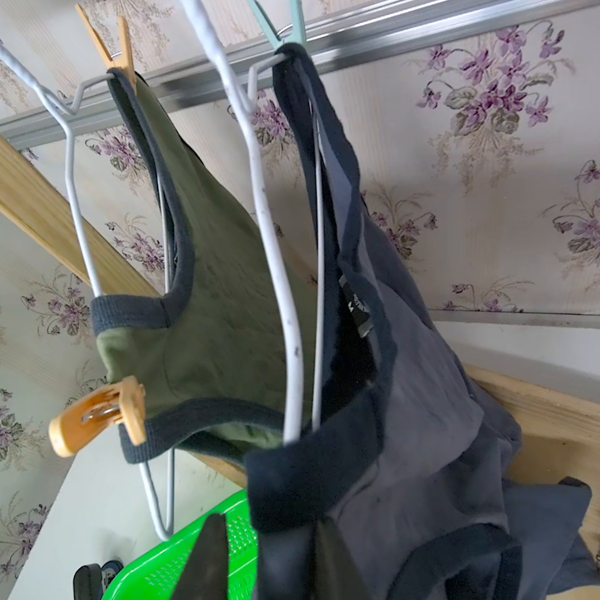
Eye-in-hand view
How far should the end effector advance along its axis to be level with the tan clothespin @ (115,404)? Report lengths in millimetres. 58
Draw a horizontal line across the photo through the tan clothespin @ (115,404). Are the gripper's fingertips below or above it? below
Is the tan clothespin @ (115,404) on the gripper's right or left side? left
